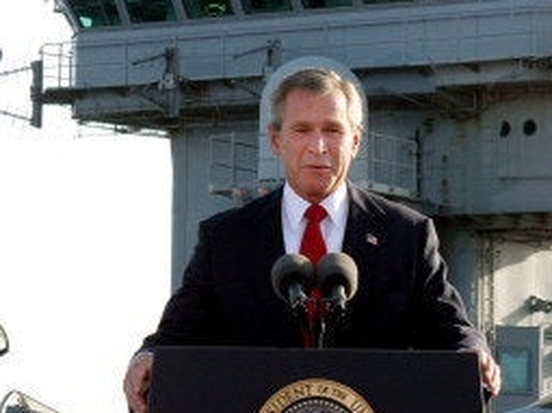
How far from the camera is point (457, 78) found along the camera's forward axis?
32.7m

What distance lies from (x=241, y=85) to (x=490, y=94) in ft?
11.6

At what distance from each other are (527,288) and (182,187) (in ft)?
17.5

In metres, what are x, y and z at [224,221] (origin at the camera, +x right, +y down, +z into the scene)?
(-0.13, 0.04, 5.98)

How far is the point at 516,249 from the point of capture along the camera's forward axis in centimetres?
3459

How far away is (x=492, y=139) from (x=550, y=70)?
5.35ft

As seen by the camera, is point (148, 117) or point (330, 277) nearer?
point (330, 277)

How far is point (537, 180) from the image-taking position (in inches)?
1305

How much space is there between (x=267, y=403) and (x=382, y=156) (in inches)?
1144

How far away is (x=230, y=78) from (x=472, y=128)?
3487 mm

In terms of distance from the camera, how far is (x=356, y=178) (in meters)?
32.6

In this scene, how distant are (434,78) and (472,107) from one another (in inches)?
36.9

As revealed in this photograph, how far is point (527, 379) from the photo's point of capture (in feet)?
109

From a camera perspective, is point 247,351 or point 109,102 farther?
point 109,102

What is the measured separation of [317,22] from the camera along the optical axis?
1325 inches

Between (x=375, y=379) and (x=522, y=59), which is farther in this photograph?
(x=522, y=59)

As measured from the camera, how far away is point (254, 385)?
16.1 ft

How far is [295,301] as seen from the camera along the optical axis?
16.9 ft

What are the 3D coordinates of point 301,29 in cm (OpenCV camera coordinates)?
(36, -247, 3375)

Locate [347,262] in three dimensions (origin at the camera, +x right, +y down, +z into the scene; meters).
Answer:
(0.15, 0.12, 5.20)

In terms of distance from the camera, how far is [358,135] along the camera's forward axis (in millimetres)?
5805
